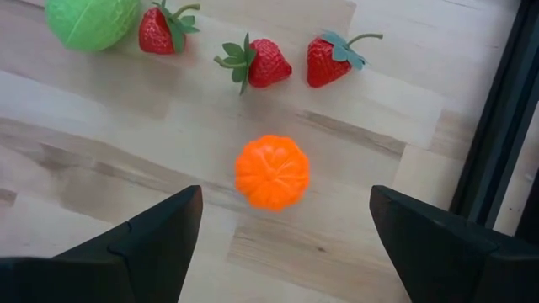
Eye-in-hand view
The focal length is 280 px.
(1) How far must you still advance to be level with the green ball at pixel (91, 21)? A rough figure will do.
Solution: 9 centimeters
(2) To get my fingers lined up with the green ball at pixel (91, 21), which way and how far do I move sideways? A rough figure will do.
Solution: 12 centimeters left
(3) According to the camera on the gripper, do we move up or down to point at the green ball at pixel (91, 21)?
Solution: up
